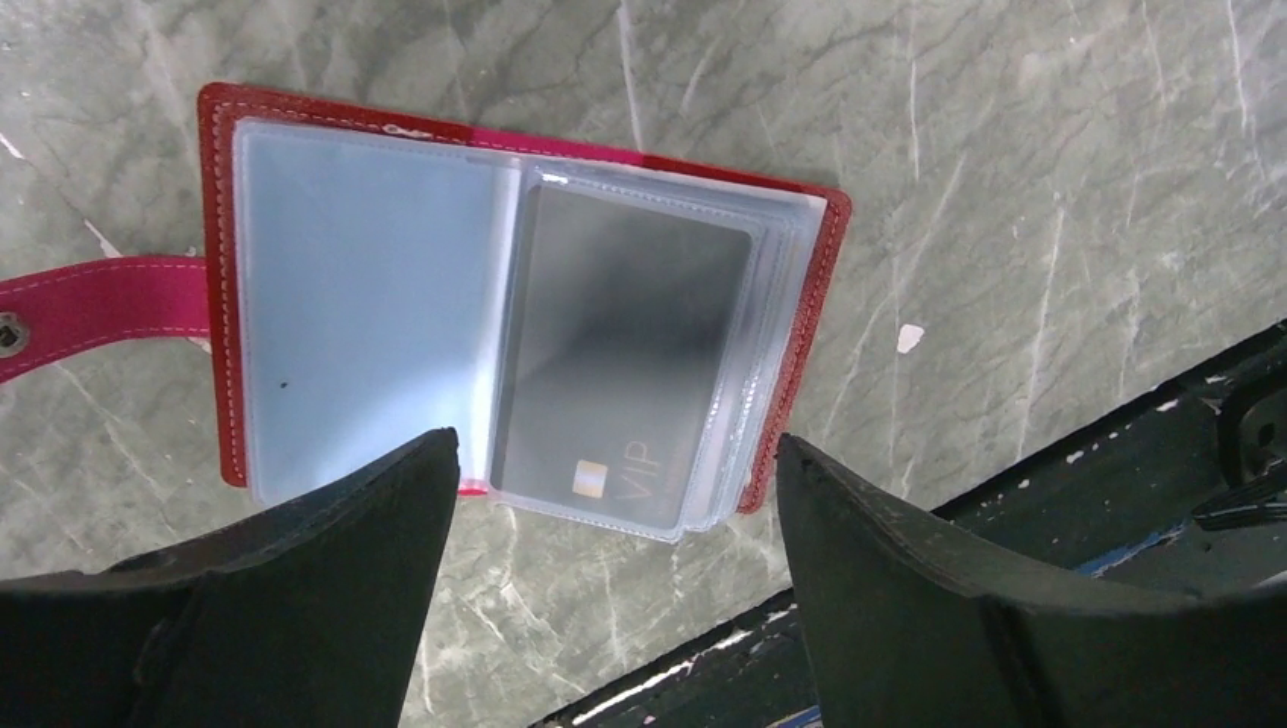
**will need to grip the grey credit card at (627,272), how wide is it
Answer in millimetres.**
Around 54 mm, I'd say.

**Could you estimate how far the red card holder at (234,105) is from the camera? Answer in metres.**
0.14 m, roughly.

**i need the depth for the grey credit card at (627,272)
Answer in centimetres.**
Around 16 cm.

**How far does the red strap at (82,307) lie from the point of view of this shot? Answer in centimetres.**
Somewhere near 15 cm.

